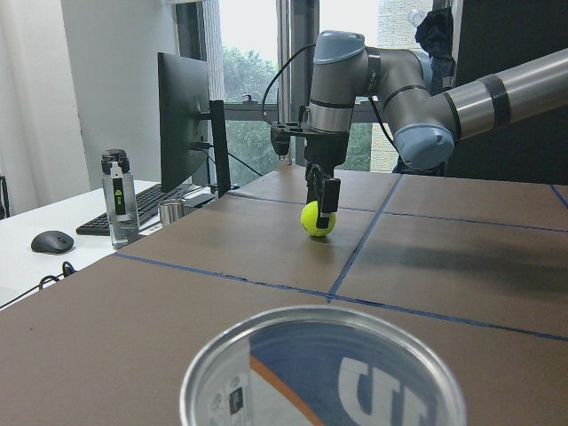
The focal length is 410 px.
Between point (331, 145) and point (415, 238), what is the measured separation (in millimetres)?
256

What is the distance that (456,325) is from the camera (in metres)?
0.504

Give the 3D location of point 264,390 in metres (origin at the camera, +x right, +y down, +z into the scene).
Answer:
(-0.019, 0.173, 0.408)

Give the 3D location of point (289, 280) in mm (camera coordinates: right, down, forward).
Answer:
(8, 99, 624)

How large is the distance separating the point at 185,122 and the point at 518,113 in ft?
2.591

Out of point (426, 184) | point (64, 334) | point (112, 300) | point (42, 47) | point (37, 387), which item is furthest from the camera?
point (42, 47)

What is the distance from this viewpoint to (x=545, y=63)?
0.549m

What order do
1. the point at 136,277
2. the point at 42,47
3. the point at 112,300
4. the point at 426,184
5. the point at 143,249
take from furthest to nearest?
the point at 42,47
the point at 426,184
the point at 143,249
the point at 136,277
the point at 112,300

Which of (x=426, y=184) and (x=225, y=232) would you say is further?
(x=426, y=184)

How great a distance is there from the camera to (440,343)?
1.552 ft

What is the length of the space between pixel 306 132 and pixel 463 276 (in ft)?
1.083

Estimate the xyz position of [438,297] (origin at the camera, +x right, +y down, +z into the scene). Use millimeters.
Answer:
(213, 114, 569)

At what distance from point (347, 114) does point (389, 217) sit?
0.317m

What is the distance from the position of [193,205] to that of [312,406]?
954 mm

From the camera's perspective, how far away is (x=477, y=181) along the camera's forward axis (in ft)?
3.876

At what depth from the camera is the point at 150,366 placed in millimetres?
444

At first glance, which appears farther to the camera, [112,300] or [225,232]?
[225,232]

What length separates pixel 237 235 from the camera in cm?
81.0

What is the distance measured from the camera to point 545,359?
0.440m

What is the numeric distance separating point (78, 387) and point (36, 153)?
2.279 meters

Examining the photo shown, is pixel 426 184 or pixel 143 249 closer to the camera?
pixel 143 249

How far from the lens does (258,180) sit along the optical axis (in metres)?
1.243

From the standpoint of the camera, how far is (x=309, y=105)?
0.674 meters
